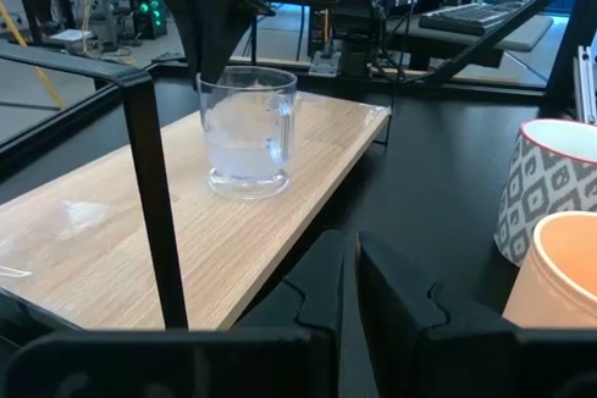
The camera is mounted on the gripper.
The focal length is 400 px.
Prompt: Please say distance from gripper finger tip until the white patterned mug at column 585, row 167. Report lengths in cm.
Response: 21.7 cm

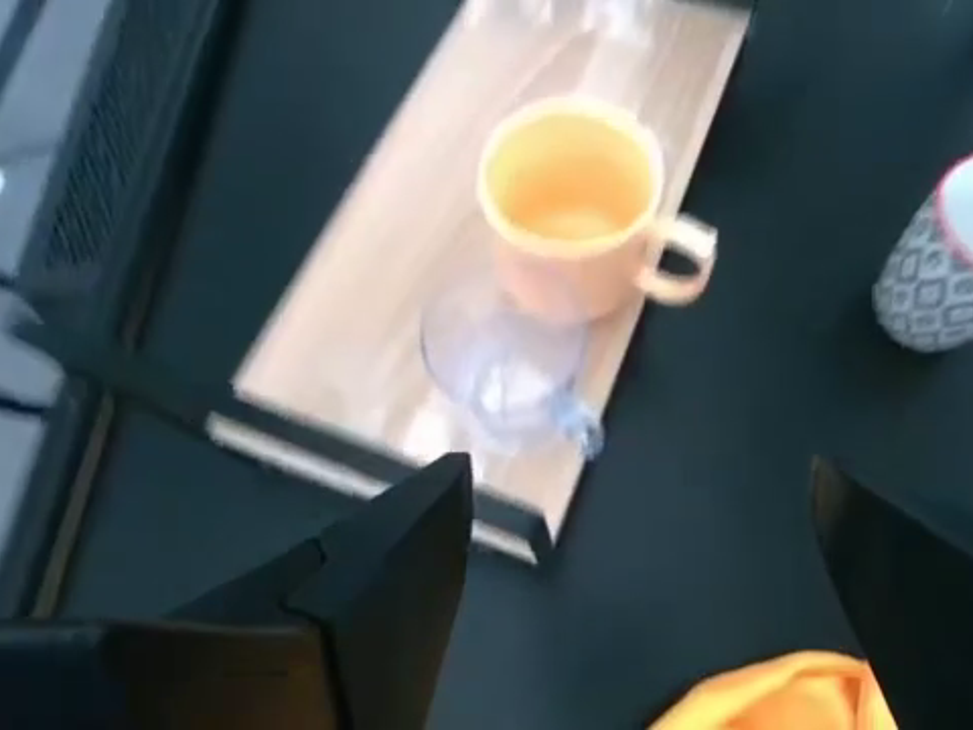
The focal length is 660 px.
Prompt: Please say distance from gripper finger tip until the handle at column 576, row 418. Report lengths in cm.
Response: 24.5 cm

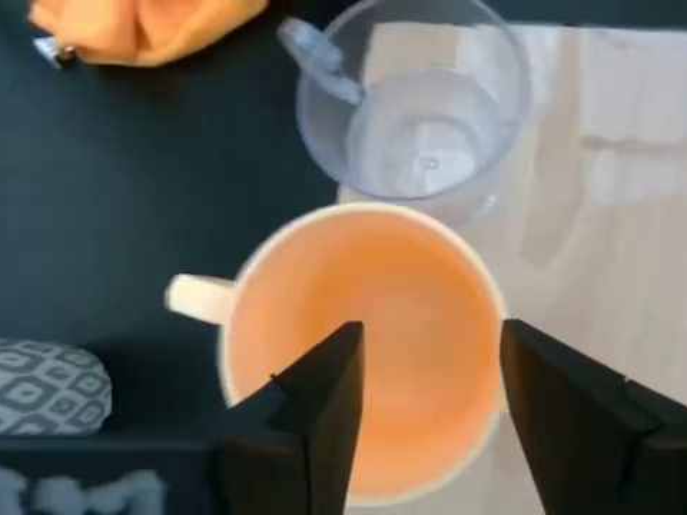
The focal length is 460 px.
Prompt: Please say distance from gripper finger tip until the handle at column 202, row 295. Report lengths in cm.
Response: 8.9 cm

